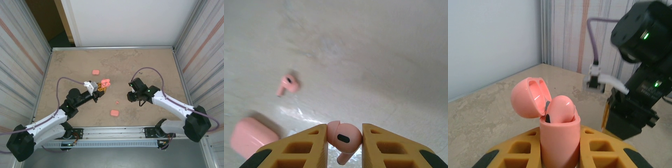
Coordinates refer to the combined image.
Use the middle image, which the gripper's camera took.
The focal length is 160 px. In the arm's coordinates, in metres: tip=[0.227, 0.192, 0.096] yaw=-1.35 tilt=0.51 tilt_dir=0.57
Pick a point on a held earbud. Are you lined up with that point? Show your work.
Held earbud: pixel (344, 137)
Spot straight below the gripper: (345, 131)
Error right in the picture ≈ 0.002 m
Error up in the picture ≈ 0.002 m
Picture right, in the arm's axes = (cos(yaw), sin(yaw)) = (cos(-1.35), sin(-1.35)) = (0.219, -0.976)
Picture up, in the arm's axes = (-sin(yaw), cos(yaw)) = (0.976, 0.219)
Move = error right × picture right + error up × picture up = 0.002 × (0.219, -0.976) + 0.002 × (0.976, 0.219) = (0.002, -0.002) m
New position = tip + move = (0.227, 0.192) + (0.002, -0.002) = (0.229, 0.190) m
Length of the move = √(0.002² + (-0.002)²) = 0.003 m
Lined up (within 0.02 m)? 0.003 < 0.02, so yes
